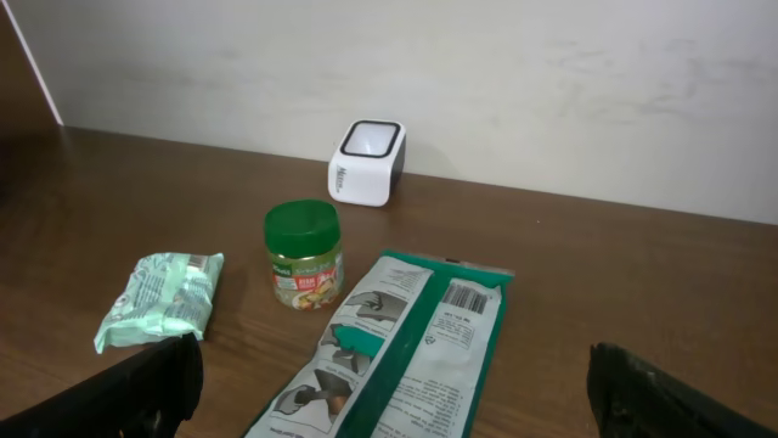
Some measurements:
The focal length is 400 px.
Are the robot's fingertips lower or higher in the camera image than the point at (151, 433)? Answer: The robot's fingertips are higher in the camera image.
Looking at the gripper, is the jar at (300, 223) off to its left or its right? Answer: That's left.
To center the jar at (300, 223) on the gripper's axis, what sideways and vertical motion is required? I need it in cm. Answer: It's 7.4 cm to the left and 7.4 cm down.
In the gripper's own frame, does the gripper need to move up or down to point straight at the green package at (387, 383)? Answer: Shift down.
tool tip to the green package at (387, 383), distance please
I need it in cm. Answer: The green package at (387, 383) is 19.8 cm away.
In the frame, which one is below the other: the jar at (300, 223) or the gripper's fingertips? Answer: In the frame, the gripper's fingertips are below the jar at (300, 223).
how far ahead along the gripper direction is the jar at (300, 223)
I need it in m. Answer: About 0.234 m.
